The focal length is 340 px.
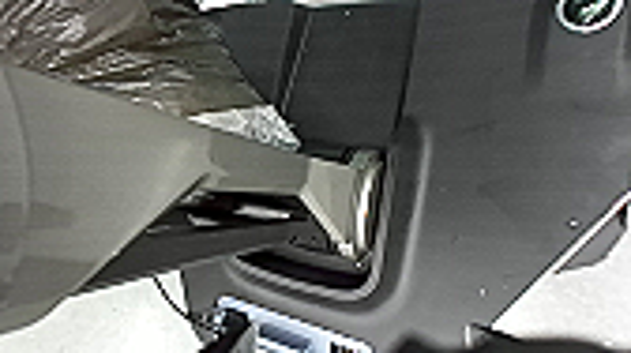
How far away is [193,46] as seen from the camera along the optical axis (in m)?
0.27

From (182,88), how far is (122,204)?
0.15m

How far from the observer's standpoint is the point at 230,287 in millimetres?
498

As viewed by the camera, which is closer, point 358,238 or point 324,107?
point 358,238

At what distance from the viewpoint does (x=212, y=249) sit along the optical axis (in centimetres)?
20.0

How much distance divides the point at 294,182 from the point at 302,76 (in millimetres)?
301

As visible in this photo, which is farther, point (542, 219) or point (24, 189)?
point (542, 219)

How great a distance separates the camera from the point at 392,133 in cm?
41.5

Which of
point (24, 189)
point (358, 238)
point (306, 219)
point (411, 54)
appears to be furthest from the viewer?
point (411, 54)

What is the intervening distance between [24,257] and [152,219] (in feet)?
0.15

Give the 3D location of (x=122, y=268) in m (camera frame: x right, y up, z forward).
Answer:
(-0.083, -0.040, 0.146)

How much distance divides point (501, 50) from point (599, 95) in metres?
0.10

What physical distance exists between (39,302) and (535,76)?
17.02 inches

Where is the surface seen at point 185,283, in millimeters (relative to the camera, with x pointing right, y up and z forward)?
(-204, -170, 538)

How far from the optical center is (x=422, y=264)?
0.37 m

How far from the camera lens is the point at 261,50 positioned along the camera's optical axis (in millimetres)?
530

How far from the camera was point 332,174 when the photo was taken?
0.997 feet

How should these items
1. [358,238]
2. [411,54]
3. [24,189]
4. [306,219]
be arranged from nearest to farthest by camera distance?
[24,189]
[306,219]
[358,238]
[411,54]

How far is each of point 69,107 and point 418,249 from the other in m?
0.34

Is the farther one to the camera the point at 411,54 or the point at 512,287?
the point at 411,54

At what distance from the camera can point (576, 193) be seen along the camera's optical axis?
0.33 metres

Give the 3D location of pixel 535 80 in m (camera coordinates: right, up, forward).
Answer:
(0.232, 0.101, 0.356)

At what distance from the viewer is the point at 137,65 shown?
0.25 metres
